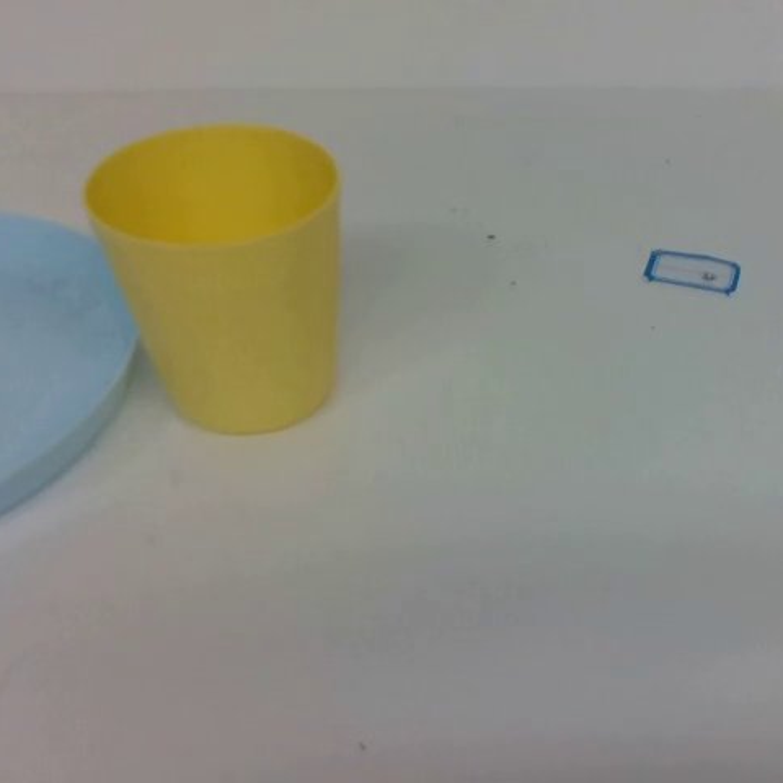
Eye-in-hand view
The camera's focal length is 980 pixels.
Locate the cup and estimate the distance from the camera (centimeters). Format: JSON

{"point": [225, 276], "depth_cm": 29.3}

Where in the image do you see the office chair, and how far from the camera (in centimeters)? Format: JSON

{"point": null, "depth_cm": null}

